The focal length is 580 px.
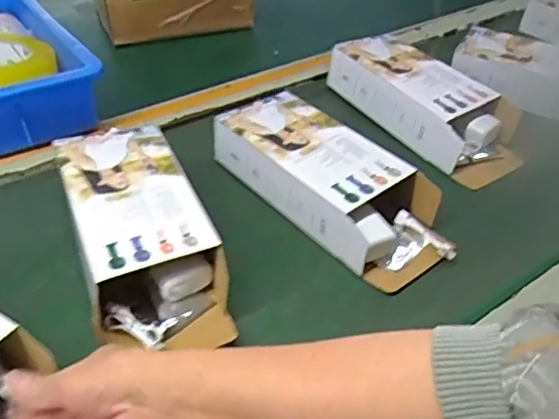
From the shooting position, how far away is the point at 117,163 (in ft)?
1.773

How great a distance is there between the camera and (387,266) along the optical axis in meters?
0.517

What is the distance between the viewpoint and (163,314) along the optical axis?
19.09 inches

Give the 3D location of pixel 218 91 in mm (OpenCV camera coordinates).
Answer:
(-76, -147, 744)

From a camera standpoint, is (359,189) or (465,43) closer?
(359,189)

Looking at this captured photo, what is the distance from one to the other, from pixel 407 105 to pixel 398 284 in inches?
9.50

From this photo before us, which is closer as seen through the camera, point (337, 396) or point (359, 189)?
point (337, 396)

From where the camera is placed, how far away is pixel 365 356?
288 mm

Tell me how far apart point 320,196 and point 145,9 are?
0.451 meters

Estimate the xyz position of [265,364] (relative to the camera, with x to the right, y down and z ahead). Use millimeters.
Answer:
(-7, 82, 301)

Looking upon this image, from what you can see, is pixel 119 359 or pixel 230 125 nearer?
pixel 119 359

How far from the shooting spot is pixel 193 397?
30.8 centimetres

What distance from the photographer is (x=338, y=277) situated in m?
0.507

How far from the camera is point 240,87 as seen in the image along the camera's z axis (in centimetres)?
74.7

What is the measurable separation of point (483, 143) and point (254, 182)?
0.265 metres

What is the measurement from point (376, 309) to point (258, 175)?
0.187 metres

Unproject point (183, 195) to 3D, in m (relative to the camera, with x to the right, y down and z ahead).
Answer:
(-0.081, -0.011, 0.506)

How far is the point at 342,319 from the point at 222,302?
0.327 ft

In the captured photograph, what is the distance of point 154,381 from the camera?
1.047 feet

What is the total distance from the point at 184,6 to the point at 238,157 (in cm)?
33.3

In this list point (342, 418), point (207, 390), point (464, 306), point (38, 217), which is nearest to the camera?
point (342, 418)

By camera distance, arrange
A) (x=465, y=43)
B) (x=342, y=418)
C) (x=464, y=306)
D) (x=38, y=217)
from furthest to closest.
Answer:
(x=465, y=43)
(x=38, y=217)
(x=464, y=306)
(x=342, y=418)

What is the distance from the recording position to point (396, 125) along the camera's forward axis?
668 mm
